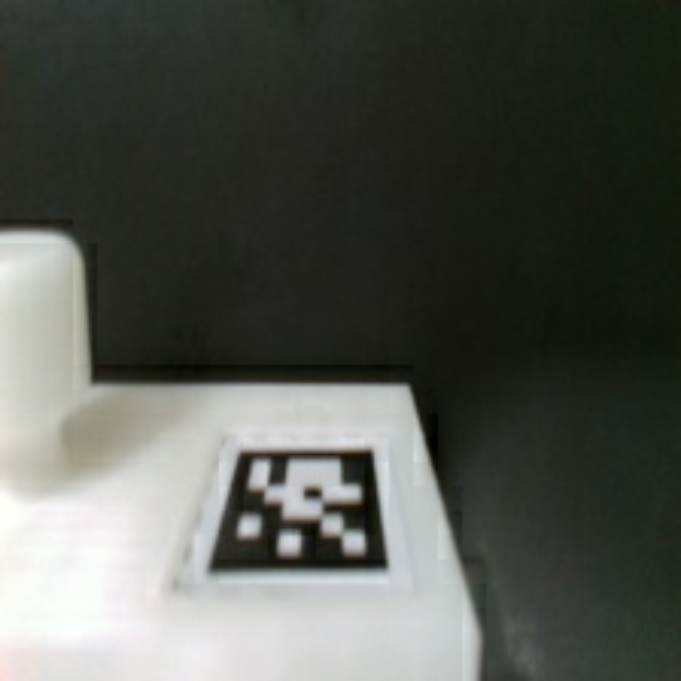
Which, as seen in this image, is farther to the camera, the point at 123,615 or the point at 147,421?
the point at 147,421

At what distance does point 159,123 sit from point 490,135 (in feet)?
0.189

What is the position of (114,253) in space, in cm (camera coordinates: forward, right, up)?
(8.7, -4.2, 0.8)

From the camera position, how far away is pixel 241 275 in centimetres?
8.8

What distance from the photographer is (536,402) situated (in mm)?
90

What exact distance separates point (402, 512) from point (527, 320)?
0.039 meters

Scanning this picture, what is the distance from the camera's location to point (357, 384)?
9.0cm

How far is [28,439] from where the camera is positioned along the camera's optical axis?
0.064 meters

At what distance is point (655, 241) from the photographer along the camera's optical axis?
86 mm

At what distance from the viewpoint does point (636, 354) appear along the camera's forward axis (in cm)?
8.8

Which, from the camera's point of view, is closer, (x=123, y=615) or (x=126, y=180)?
(x=123, y=615)

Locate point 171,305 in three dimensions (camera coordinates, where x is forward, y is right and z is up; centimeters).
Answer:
(8.8, -3.2, 0.3)

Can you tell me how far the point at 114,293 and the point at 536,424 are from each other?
0.079 meters

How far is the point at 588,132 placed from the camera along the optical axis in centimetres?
8.3

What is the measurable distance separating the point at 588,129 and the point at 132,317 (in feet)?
0.273

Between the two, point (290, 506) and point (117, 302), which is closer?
point (290, 506)

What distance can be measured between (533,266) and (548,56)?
2.0 cm

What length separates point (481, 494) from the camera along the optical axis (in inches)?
3.64

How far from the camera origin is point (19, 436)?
6.3cm

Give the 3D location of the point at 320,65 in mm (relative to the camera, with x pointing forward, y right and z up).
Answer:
(82, -4, 26)

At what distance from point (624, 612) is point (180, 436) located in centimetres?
8.7
